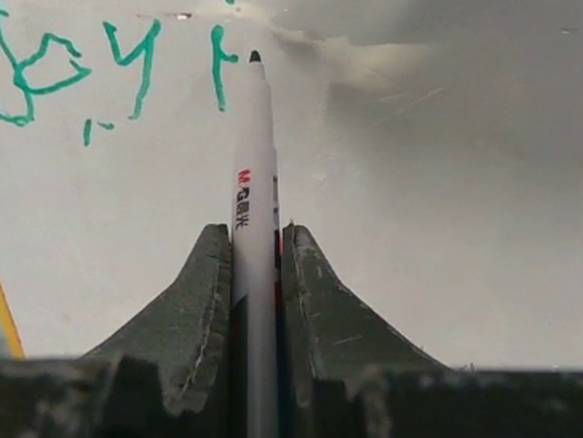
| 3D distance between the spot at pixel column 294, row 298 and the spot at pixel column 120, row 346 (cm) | 2.8 |
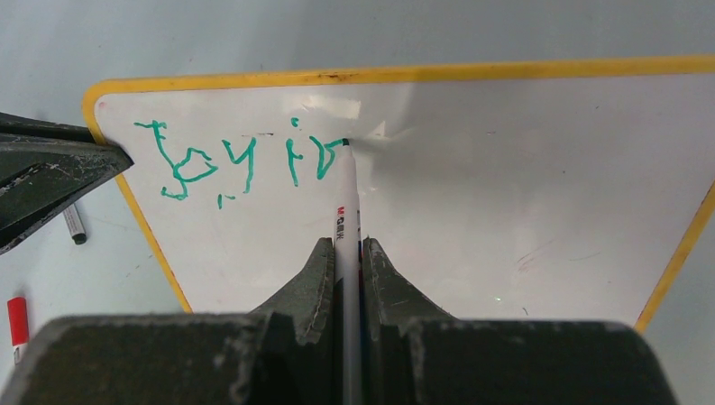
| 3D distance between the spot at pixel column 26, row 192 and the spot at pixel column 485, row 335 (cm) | 23.2 |
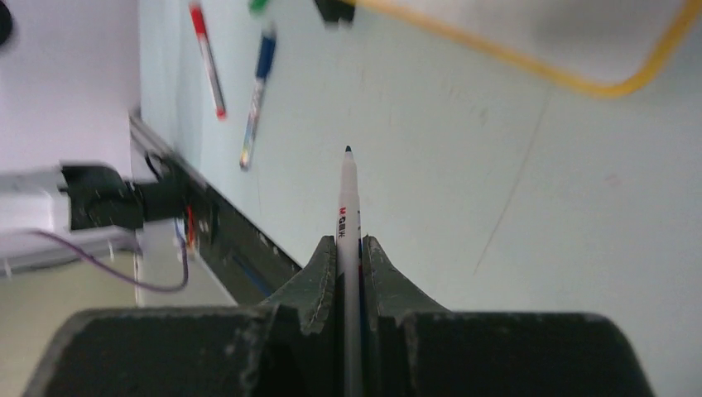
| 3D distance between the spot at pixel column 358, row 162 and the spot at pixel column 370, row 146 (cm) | 1.7 |
